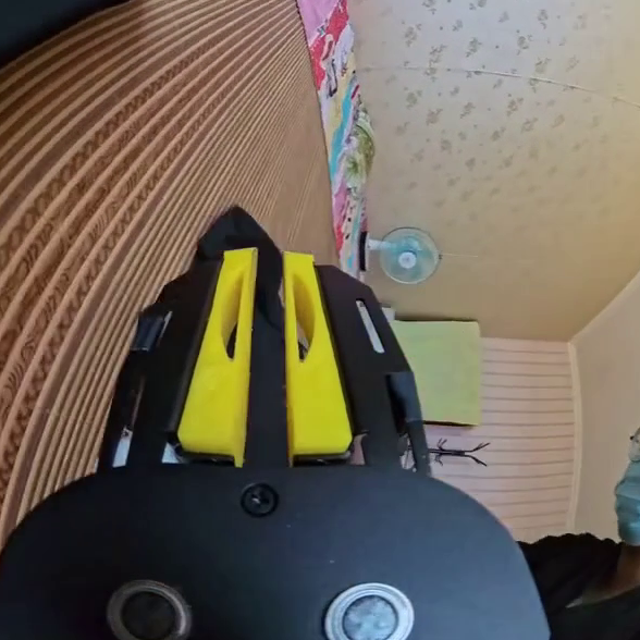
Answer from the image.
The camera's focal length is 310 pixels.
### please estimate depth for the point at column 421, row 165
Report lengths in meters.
1.607 meters

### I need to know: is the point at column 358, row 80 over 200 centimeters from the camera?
no

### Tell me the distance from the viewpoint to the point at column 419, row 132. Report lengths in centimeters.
141.7 centimeters

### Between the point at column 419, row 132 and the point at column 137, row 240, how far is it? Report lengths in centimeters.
168.6 centimeters

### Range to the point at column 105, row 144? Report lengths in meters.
0.142 meters

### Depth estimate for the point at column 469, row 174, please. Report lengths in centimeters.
159.4 centimeters

